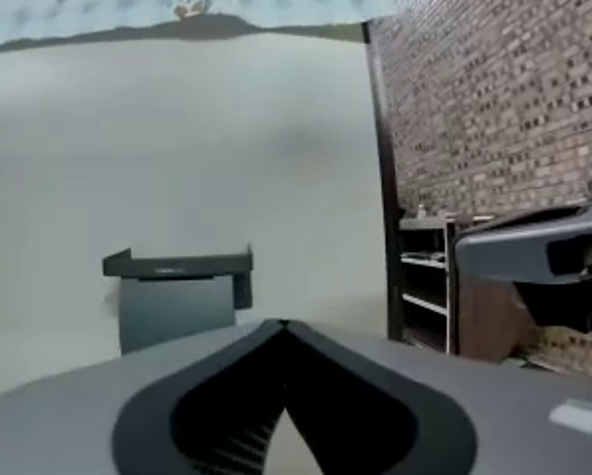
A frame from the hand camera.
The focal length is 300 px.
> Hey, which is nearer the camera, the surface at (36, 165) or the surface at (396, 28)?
surface at (36, 165)
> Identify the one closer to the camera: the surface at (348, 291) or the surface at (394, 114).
surface at (348, 291)
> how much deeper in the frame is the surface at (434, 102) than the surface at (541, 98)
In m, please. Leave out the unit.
0.97
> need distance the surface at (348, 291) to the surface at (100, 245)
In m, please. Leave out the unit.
0.38
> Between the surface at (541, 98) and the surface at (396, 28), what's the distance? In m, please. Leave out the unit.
1.97
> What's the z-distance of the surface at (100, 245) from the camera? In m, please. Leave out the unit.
0.39
